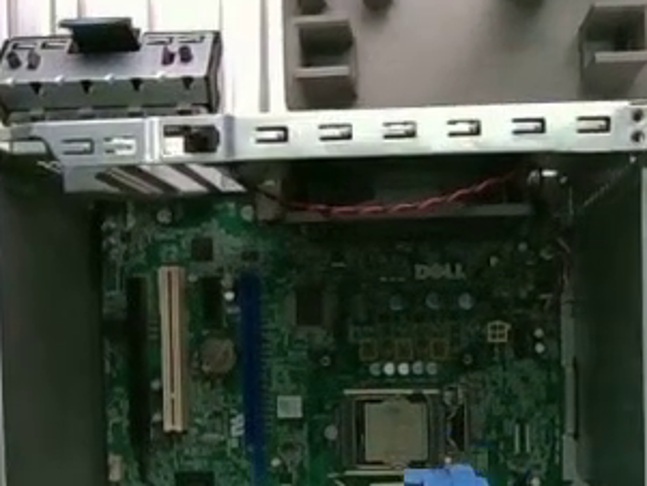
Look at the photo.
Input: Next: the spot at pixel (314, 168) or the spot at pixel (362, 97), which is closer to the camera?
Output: The spot at pixel (314, 168).
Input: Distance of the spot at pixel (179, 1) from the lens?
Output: Around 497mm.
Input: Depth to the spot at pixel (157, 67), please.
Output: Around 353mm.
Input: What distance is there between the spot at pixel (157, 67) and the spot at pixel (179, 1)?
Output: Around 158mm.
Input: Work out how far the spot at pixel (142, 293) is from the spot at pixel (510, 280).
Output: Around 192mm.
